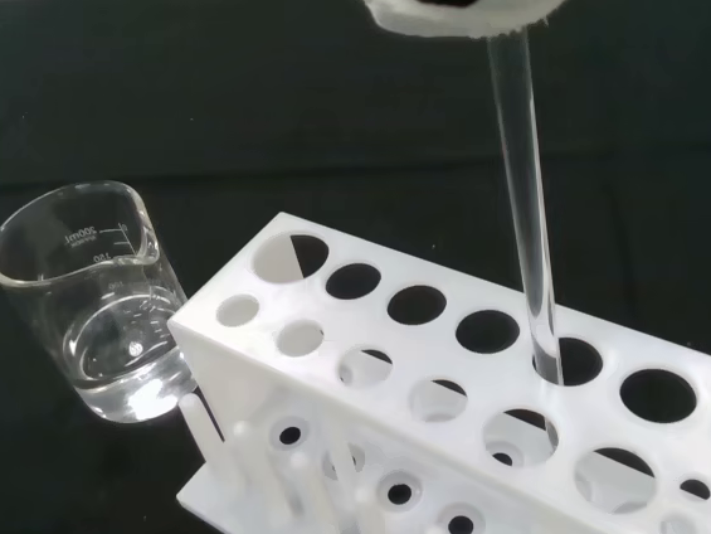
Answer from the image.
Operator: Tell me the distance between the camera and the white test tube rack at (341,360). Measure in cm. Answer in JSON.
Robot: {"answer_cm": 26.4}
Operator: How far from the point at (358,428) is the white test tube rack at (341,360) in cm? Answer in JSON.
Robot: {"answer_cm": 2.3}
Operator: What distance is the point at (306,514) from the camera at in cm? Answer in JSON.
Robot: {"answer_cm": 31.3}
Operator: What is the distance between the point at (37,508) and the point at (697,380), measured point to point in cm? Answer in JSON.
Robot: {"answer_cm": 28.0}
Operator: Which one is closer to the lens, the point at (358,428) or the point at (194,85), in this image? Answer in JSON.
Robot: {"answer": "point at (358,428)"}
